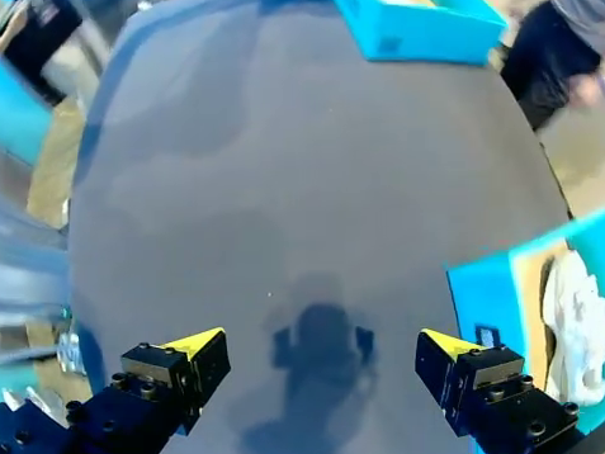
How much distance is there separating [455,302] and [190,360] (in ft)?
1.143

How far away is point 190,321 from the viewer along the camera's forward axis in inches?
13.17

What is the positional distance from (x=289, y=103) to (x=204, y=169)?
0.570 feet

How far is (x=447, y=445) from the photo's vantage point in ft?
0.860

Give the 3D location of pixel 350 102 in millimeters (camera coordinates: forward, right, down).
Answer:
(405, 77, -209)

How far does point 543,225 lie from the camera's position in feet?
1.102

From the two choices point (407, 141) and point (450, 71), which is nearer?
point (407, 141)

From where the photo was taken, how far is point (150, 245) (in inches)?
14.34

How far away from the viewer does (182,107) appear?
1.392 ft

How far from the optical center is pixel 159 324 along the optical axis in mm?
335

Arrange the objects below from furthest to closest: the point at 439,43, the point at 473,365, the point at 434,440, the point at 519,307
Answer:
1. the point at 439,43
2. the point at 434,440
3. the point at 519,307
4. the point at 473,365

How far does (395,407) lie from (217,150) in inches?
18.26

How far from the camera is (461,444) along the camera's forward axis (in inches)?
10.20

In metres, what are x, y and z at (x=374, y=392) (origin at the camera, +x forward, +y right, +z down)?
(0.298, 0.093, 0.222)

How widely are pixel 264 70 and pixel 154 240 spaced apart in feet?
1.156

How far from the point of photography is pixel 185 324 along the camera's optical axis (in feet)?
1.096

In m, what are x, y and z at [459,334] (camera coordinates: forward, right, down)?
(0.308, 0.221, 0.152)

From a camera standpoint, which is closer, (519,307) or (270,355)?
(519,307)

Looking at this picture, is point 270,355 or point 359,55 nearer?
point 270,355

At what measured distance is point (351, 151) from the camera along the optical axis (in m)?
0.381

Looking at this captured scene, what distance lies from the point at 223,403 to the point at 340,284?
0.240m

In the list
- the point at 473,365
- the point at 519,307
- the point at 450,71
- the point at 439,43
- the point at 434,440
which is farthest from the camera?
the point at 450,71

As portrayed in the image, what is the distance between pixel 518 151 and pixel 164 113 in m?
0.678
